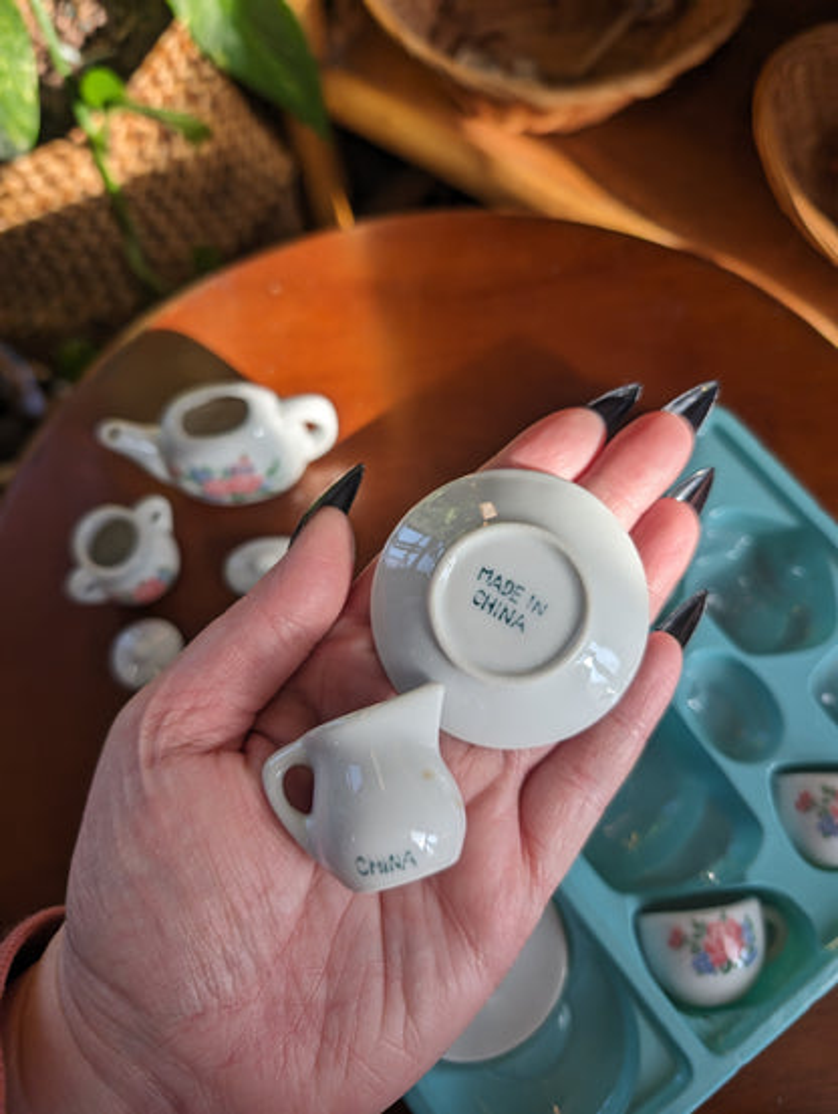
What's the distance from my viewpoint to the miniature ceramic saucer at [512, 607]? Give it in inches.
10.4
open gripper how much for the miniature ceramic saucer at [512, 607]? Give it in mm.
56
